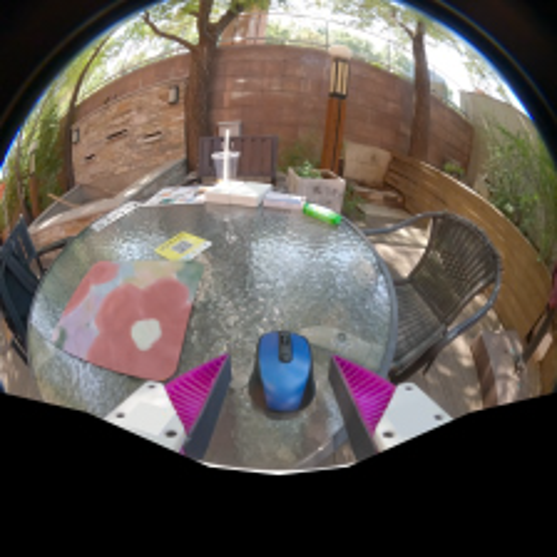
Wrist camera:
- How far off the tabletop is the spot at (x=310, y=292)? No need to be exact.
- 0 cm
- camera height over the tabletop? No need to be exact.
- 21 cm
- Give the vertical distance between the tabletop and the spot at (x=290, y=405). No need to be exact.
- 2 cm
